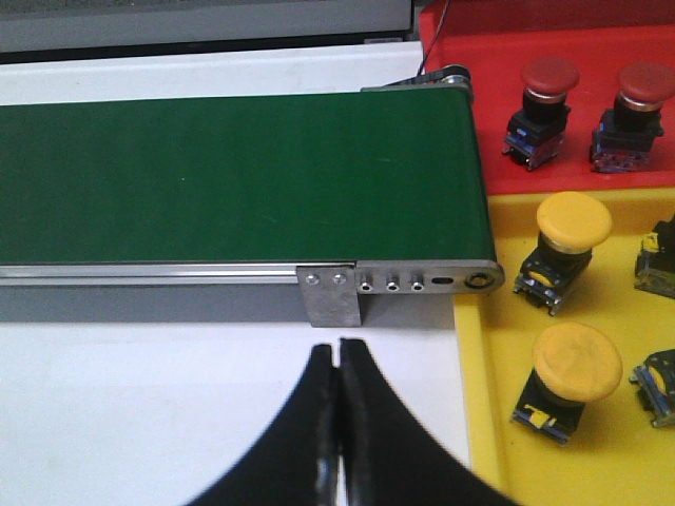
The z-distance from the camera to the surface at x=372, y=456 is 7.1cm.
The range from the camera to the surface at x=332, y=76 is 51.0cm.
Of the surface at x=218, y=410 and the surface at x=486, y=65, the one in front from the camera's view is the surface at x=218, y=410.
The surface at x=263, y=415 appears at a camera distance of 31.4cm.
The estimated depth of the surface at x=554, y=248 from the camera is 28.8cm.
